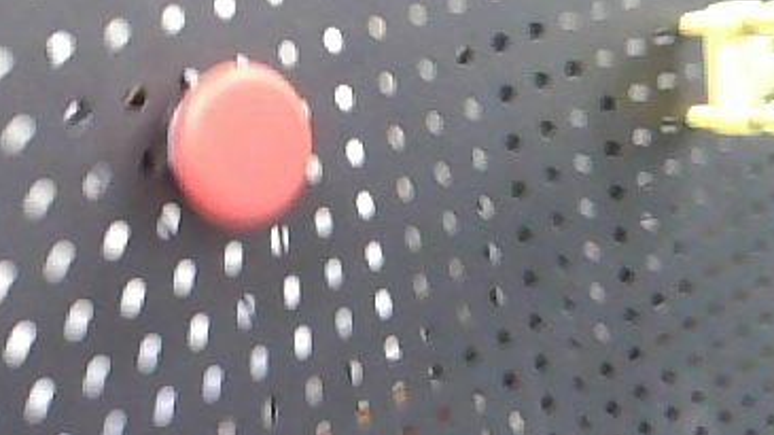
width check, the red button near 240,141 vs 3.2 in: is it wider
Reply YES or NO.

NO

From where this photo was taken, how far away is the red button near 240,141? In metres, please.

The red button near 240,141 appears at a camera distance of 0.251 m.

